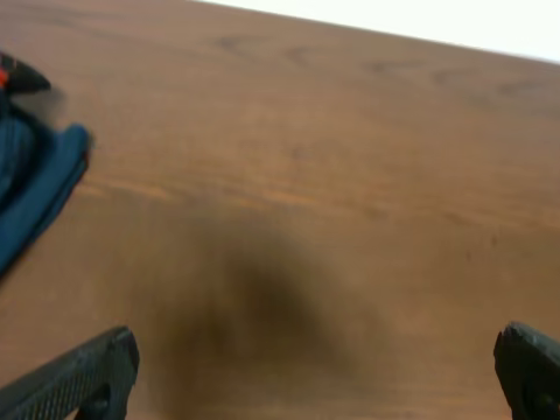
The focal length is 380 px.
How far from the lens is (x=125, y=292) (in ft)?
0.91

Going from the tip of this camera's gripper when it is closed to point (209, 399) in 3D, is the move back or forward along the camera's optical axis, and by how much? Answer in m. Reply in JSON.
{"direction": "forward", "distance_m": 0.146}

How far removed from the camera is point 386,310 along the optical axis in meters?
0.29

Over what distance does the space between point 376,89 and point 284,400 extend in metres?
0.37

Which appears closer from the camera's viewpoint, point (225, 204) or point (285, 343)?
point (285, 343)

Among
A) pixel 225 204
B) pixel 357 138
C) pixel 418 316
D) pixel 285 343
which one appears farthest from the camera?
pixel 357 138

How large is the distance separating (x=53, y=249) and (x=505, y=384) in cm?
29.9

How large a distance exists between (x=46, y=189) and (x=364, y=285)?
10.04 inches

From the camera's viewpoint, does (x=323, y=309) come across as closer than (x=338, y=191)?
Yes

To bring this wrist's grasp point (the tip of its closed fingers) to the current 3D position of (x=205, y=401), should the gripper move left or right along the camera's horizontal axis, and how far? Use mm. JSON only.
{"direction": "left", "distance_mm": 54}

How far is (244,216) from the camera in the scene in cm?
32.8

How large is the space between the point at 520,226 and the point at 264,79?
0.32 meters

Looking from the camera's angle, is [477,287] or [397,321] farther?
[477,287]

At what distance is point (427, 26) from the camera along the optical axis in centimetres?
55.2

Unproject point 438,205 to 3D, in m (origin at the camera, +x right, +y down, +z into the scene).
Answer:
(0.156, -0.004, 0.360)

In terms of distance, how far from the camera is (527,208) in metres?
0.37

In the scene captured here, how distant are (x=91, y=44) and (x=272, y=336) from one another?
0.39 metres

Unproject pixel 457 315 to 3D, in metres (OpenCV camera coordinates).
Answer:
(0.144, 0.085, 0.292)

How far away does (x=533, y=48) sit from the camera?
570mm

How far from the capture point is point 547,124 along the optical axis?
471mm

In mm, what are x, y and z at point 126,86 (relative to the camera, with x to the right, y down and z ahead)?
(-157, -128, 409)

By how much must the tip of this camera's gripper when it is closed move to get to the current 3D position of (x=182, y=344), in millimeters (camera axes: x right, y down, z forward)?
(-73, 56, 165)

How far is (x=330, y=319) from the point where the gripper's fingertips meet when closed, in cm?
19.4

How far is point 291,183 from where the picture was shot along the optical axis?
356 mm

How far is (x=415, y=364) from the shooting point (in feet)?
0.87

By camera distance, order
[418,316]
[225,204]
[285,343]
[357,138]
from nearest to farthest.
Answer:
[285,343] → [418,316] → [225,204] → [357,138]
